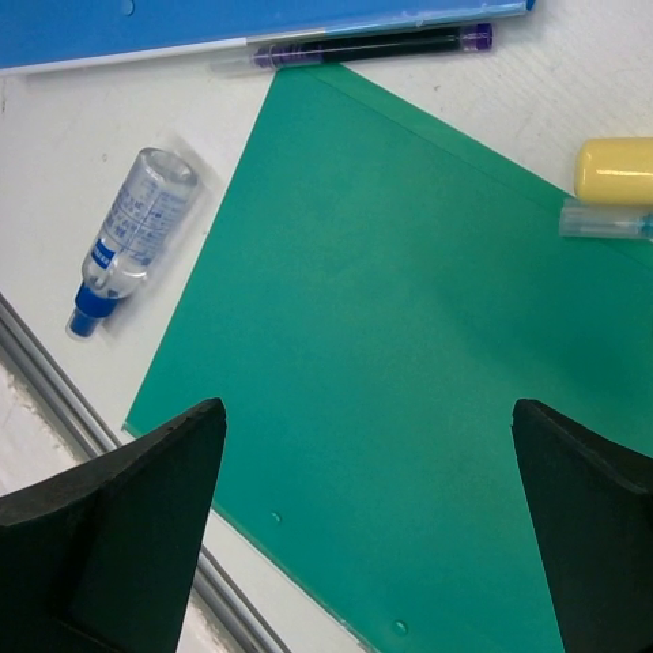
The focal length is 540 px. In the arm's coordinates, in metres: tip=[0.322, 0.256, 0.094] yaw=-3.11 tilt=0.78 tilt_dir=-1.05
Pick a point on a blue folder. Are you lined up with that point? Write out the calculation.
Blue folder: at (38, 37)
Going straight down, the gripper lands at: (464, 346)
Offset right in the image ≈ -0.246 m
Offset up in the image ≈ 0.163 m
Image right, in the arm's axes = (cos(yaw), sin(yaw)) = (cos(-3.11), sin(-3.11)) = (-1.000, -0.032)
Image up, in the arm's axes = (-sin(yaw), cos(yaw)) = (0.032, -1.000)
Move = offset right · image right + offset up · image up = -0.246 · (-1.000, -0.032) + 0.163 · (0.032, -1.000) = (0.251, -0.155) m
Target = tip + move = (0.322, 0.256) + (0.251, -0.155) = (0.573, 0.101) m
Length of the move = √(0.251² + (-0.155)²) = 0.295 m
Lined up (within 0.02 m)? 0.295 ≥ 0.02, so no
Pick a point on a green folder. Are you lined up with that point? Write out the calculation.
Green folder: at (387, 289)
Going straight down, the gripper lands at: (464, 346)
Offset right in the image ≈ -0.037 m
Offset up in the image ≈ 0.024 m
Image right, in the arm's axes = (cos(yaw), sin(yaw)) = (cos(-3.11), sin(-3.11)) = (-1.000, -0.032)
Image up, in the arm's axes = (-sin(yaw), cos(yaw)) = (0.032, -1.000)
Move = offset right · image right + offset up · image up = -0.037 · (-1.000, -0.032) + 0.024 · (0.032, -1.000) = (0.038, -0.023) m
Target = tip + move = (0.322, 0.256) + (0.038, -0.023) = (0.360, 0.233) m
Length of the move = √(0.038² + (-0.023)²) = 0.044 m
Lined up (within 0.02 m)? 0.044 ≥ 0.02, so no
